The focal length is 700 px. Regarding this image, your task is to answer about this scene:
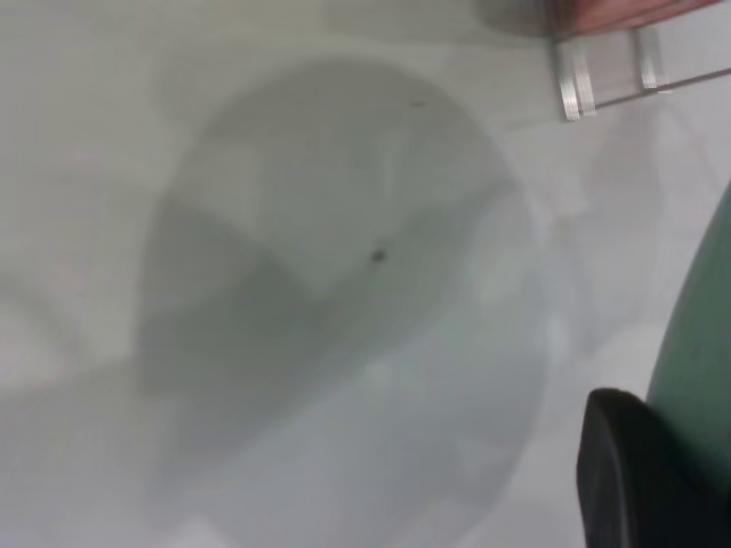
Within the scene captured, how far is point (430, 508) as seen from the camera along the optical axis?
28.6cm

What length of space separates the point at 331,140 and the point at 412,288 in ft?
0.22

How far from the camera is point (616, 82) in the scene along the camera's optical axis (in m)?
0.39

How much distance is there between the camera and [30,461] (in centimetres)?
18.6

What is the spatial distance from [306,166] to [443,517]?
156 mm

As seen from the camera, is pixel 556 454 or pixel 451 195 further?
pixel 556 454

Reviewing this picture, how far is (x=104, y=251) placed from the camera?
0.20 m

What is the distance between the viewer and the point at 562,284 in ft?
1.15

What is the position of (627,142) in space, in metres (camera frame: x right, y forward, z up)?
(0.141, 0.392, 0.078)

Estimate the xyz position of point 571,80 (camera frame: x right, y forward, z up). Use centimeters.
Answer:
(10.2, 36.2, 10.4)

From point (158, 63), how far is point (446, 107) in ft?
0.42

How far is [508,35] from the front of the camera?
32.3 centimetres

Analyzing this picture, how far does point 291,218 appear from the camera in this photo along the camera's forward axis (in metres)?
0.24

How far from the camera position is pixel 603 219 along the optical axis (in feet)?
1.23

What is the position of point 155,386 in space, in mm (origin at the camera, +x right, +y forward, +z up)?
(-65, 209, -31)

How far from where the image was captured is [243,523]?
8.99 inches

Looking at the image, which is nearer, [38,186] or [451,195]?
[38,186]

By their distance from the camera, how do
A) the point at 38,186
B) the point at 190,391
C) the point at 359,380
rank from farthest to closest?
the point at 359,380 → the point at 190,391 → the point at 38,186

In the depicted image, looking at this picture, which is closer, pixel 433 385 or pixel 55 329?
pixel 55 329

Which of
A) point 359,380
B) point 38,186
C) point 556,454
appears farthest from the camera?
point 556,454

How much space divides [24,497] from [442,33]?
0.23 meters

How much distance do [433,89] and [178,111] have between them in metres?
0.12
